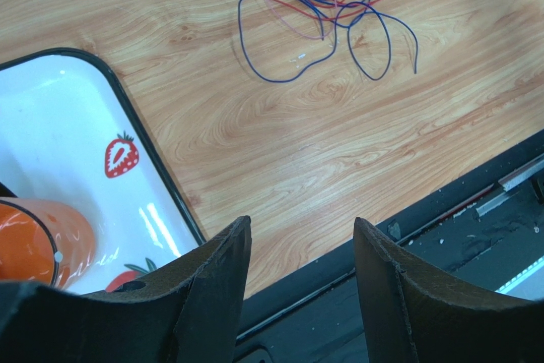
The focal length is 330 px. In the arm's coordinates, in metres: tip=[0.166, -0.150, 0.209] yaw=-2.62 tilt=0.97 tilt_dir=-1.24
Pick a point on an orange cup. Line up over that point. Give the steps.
Orange cup: pixel (30, 238)
Where the gripper would land: (252, 214)
Gap right in the image ~ -0.194 m
Gap up in the image ~ -0.022 m
Image right, in the arm's axes = (cos(yaw), sin(yaw)) = (cos(-2.62), sin(-2.62)) = (-0.867, -0.498)
Image up, in the arm's axes = (-sin(yaw), cos(yaw)) = (0.498, -0.867)
Move = gap right * image right + gap up * image up = -0.194 * (-0.867, -0.498) + (-0.022) * (0.498, -0.867) = (0.157, 0.116) m
Goal = tip + move = (0.166, -0.150) + (0.157, 0.116) = (0.323, -0.034) m
Distance to move = sqrt(0.157**2 + 0.116**2) = 0.195 m
Lined up before the move (within 0.02 m)? 0.195 >= 0.02, so no
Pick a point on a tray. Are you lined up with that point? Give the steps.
Tray: pixel (155, 208)
Where the gripper would land: (252, 214)
Gap right in the image ~ -0.094 m
Gap up in the image ~ 0.005 m
Image right, in the arm's axes = (cos(yaw), sin(yaw)) = (cos(-2.62), sin(-2.62)) = (-0.867, -0.498)
Image up, in the arm's axes = (-sin(yaw), cos(yaw)) = (0.498, -0.867)
Move = gap right * image right + gap up * image up = -0.094 * (-0.867, -0.498) + 0.005 * (0.498, -0.867) = (0.084, 0.042) m
Goal = tip + move = (0.166, -0.150) + (0.084, 0.042) = (0.250, -0.108) m
Distance to move = sqrt(0.084**2 + 0.042**2) = 0.094 m
Lined up (within 0.02 m)? 0.094 >= 0.02, so no
